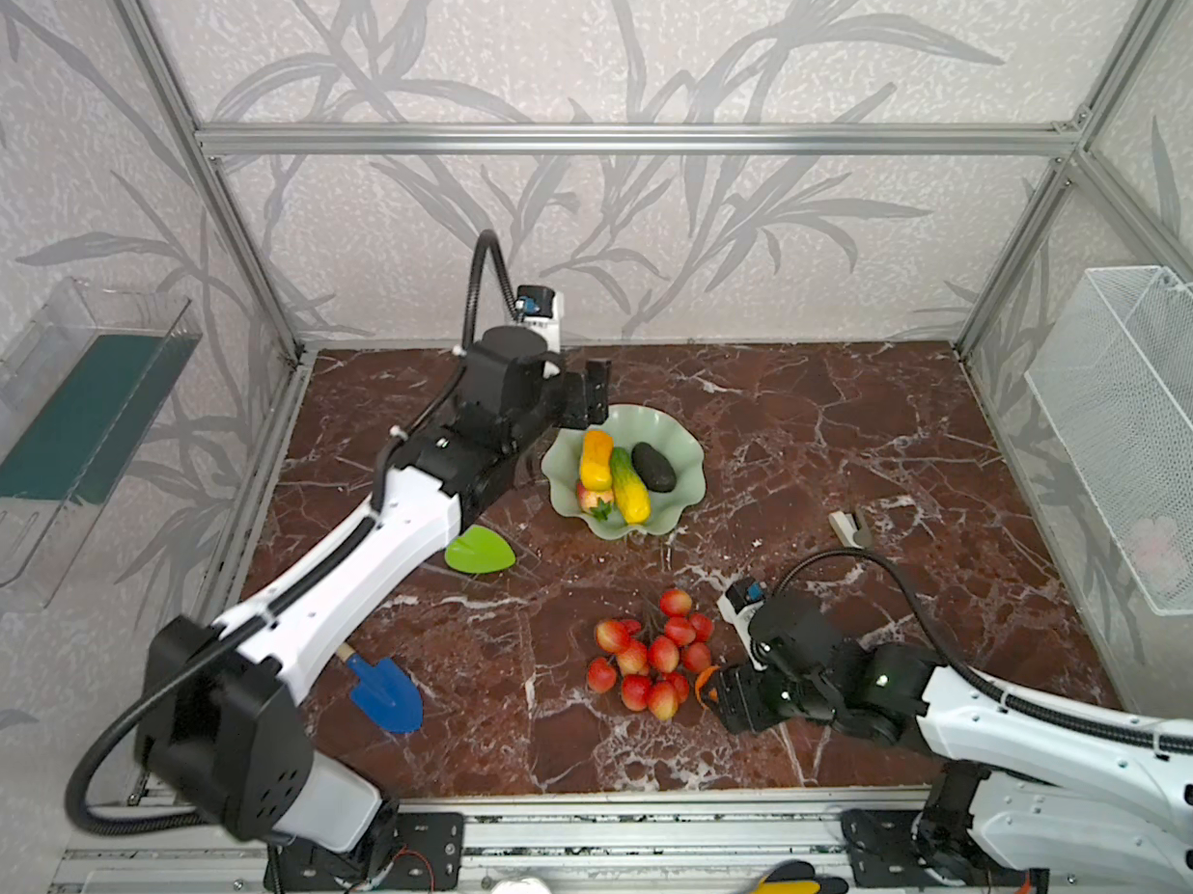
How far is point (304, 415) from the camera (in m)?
1.144
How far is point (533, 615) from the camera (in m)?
0.928
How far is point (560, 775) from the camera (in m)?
0.806
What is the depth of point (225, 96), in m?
0.931
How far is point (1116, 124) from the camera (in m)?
0.930
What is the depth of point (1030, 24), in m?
0.879
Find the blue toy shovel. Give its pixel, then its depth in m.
(383, 688), 0.860 m
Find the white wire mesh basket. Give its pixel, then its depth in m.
(1183, 500), 0.802 m
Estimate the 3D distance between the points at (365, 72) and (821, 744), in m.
0.999
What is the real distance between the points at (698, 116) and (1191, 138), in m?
0.576
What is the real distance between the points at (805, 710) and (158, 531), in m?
0.818
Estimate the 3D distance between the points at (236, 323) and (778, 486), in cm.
87.6
